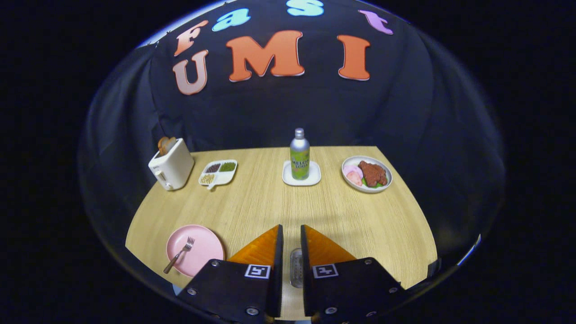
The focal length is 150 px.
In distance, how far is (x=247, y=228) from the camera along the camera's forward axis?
36.2cm

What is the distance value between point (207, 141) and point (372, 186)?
3.065ft

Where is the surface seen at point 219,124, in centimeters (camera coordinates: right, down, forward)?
(-41.3, -28.5, 73.8)

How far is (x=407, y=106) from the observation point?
531 millimetres

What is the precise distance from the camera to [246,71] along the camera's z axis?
52.3 centimetres

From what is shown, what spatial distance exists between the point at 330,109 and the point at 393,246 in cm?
66.9

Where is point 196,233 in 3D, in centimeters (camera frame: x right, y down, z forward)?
(-27.3, 21.8, 32.0)

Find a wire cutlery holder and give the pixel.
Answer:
(295,266)

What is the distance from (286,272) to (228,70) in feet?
2.958

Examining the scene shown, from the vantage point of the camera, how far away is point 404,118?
0.579 meters

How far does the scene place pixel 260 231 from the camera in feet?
1.165

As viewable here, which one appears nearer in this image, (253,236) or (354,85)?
(253,236)

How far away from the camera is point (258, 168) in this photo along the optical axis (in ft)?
1.962

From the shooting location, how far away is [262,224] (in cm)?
37.4

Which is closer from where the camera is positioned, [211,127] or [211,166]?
[211,166]

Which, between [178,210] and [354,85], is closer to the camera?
[178,210]

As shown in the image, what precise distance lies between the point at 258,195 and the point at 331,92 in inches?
23.11

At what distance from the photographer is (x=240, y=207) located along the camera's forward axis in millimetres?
427
